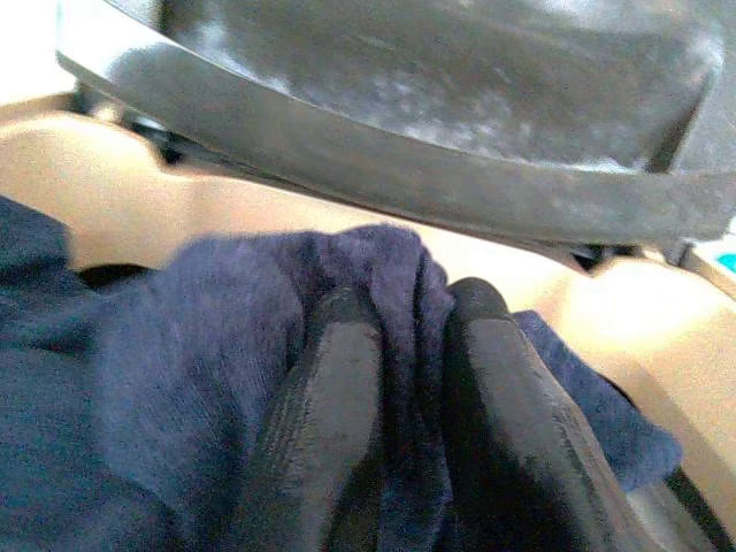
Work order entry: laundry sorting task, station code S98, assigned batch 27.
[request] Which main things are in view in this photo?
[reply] Fabric, two gripper fingers, a container and a curved rim
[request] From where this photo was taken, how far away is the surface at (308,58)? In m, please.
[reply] about 0.269 m
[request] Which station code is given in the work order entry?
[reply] The station code given is S98.
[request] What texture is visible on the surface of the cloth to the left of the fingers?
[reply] The cloth has a soft texture with fine, ribbed lines.
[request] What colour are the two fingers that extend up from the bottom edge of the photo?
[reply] The two fingers are black.
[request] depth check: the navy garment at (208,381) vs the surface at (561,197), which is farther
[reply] the surface at (561,197)
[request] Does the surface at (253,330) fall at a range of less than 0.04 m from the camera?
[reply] no
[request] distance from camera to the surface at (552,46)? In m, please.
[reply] about 0.277 m
